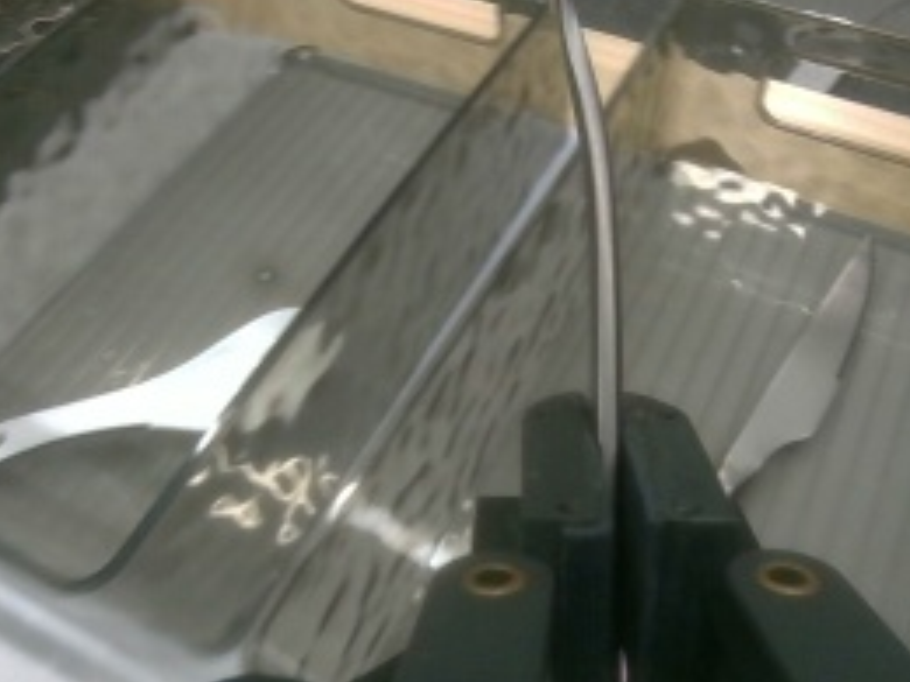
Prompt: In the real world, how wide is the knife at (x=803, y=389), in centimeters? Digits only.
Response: 2.0

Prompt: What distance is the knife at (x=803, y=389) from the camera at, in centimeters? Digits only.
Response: 26.6

